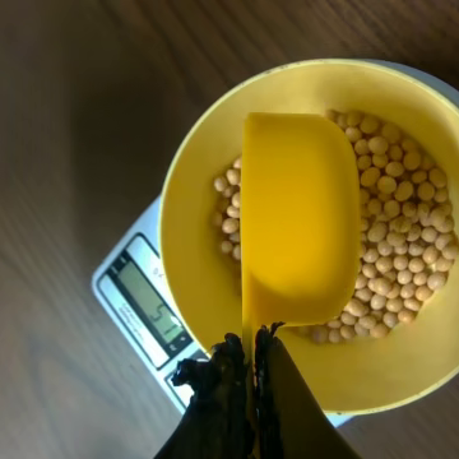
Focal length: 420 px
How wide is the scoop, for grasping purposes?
around 32 mm
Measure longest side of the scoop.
around 57 mm
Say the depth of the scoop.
around 105 mm
